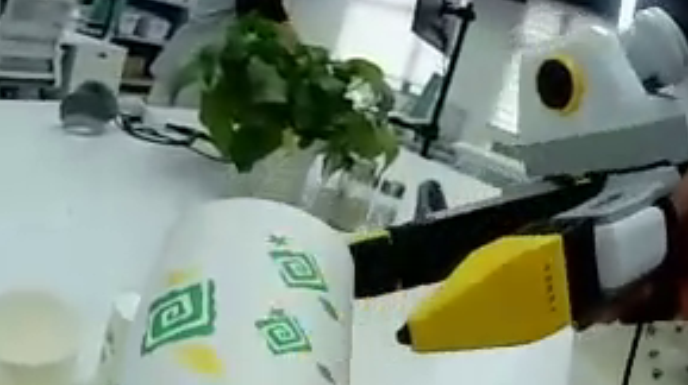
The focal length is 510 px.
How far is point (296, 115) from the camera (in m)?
0.80
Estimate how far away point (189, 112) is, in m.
1.41
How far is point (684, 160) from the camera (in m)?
0.19
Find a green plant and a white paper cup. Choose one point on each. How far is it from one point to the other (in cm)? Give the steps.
Green plant: at (277, 93), depth ≈ 76.0 cm
White paper cup: at (22, 331), depth ≈ 24.6 cm
Offset across the image ≈ 26.6 cm
Depth offset = 76.0 - 24.6 = 51.4 cm
Distance = sqrt(offset across the image^2 + depth offset^2) = sqrt(26.6^2 + 51.4^2) = 57.9 cm
